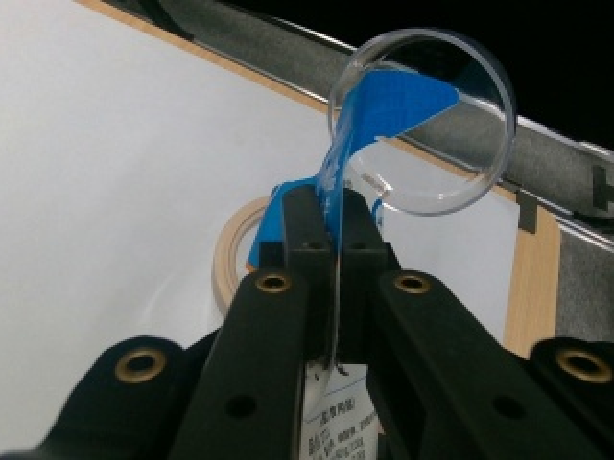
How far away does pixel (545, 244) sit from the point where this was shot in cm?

About 38.5 centimetres from the camera.

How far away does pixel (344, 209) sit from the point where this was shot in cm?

About 10.4 centimetres from the camera.

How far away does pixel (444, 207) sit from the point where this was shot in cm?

About 18.6 centimetres from the camera.

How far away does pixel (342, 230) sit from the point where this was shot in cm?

About 9.3 centimetres from the camera.

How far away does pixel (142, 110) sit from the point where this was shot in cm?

About 33.4 centimetres from the camera.

